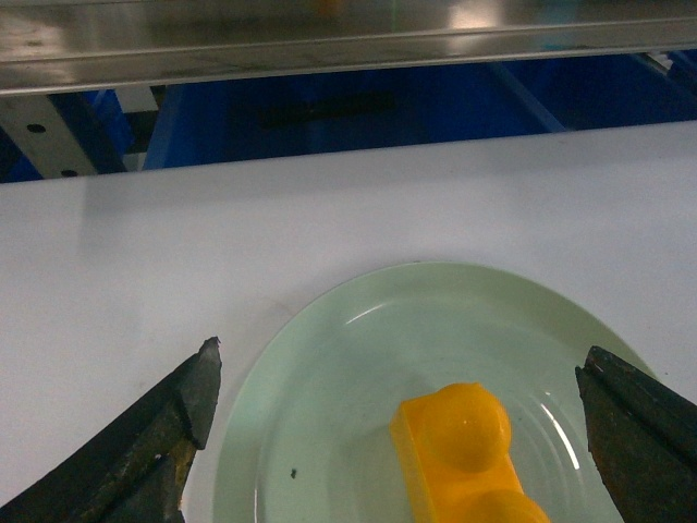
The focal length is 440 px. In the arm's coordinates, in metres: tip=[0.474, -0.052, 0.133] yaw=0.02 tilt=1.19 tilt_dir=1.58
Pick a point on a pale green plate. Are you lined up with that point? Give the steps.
Pale green plate: at (403, 331)
Spot straight below the gripper: (380, 470)
Error right in the image: about 0.014 m
Error up in the image: about 0.060 m
Image right, in the arm's axes = (cos(yaw), sin(yaw)) = (cos(0.02), sin(0.02)) = (1.000, 0.020)
Image up, in the arm's axes = (-sin(yaw), cos(yaw)) = (-0.020, 1.000)
Move = error right * image right + error up * image up = 0.014 * (1.000, 0.020) + 0.060 * (-0.020, 1.000) = (0.013, 0.060) m
Target = tip + move = (0.474, -0.052) + (0.013, 0.060) = (0.487, 0.008) m
Distance to move = sqrt(0.013^2 + 0.060^2) = 0.061 m
Lined up (within 0.02 m)? 0.061 >= 0.02, so no
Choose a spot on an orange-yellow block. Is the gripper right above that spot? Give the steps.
Orange-yellow block: at (451, 433)
Spot straight below the gripper: (380, 470)
Error right in the image: about 0.019 m
Error up in the image: about -0.002 m
Image right, in the arm's axes = (cos(yaw), sin(yaw)) = (cos(0.02), sin(0.02)) = (1.000, 0.020)
Image up, in the arm's axes = (-sin(yaw), cos(yaw)) = (-0.020, 1.000)
Move = error right * image right + error up * image up = 0.019 * (1.000, 0.020) + (-0.002) * (-0.020, 1.000) = (0.019, -0.002) m
Target = tip + move = (0.474, -0.052) + (0.019, -0.002) = (0.493, -0.054) m
Distance to move = sqrt(0.019^2 + (-0.002)^2) = 0.019 m
Lined up (within 0.02 m)? 0.019 < 0.02, so yes
